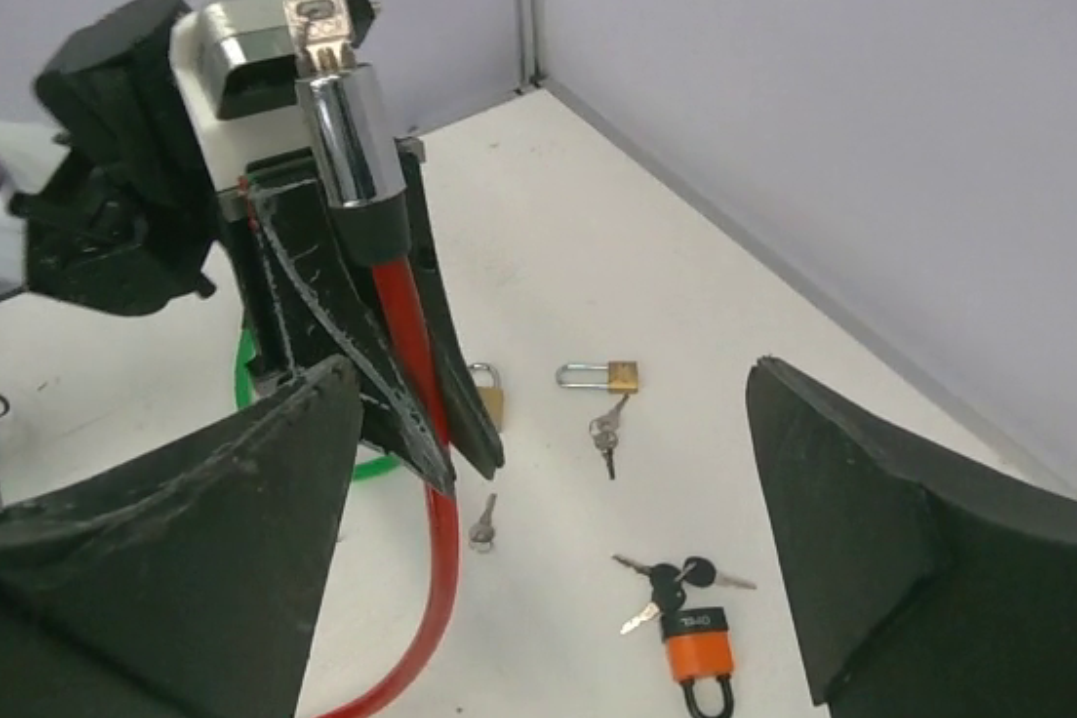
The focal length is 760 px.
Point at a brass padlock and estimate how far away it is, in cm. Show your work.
Pixel: (619, 373)
Endpoints: (557, 377), (637, 377)
Size in pixels = 637 - 557 = 80 px
Physical size: about 7.2 cm
Distance from the camera = focal length * physical size / size in pixels = 760 * 7.2 / 80 = 68.4 cm
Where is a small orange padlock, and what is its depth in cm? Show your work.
Pixel: (697, 633)
Endpoints: (674, 672), (732, 662)
Size in pixels = sqrt((732 - 674)^2 + (672 - 662)^2) = 59 px
Physical size: about 4.0 cm
Distance from the camera = focal length * physical size / size in pixels = 760 * 4.0 / 59 = 51.5 cm
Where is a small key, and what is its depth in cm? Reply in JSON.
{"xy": [701, 570], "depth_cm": 56.3}
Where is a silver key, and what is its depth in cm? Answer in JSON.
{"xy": [484, 531], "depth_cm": 58.8}
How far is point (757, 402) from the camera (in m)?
0.142
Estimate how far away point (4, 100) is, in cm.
72.6
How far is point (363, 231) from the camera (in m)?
0.234
